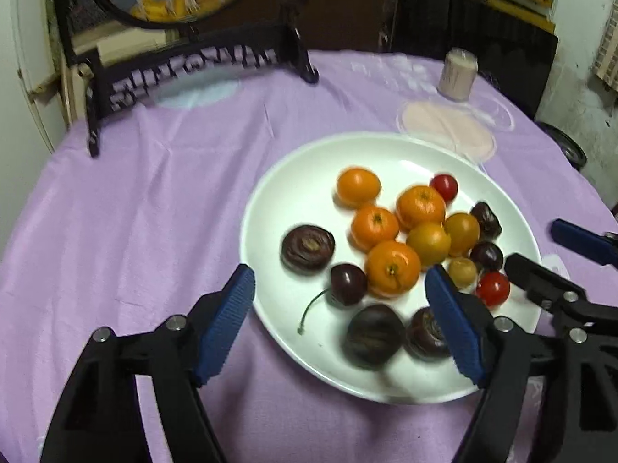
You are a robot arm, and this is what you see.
Thinking about their actual sizes, which is smaller, the small can at pixel (462, 66) or the dark brown fruit at pixel (306, 250)?
the dark brown fruit

Moving the small can at pixel (462, 66) so it sits at the purple cloth at pixel (118, 240): farther from the camera, or closer to the camera?
closer

In the picture, would the small can at pixel (462, 66) be moved right or left to get to the purple cloth at pixel (118, 240)?
left

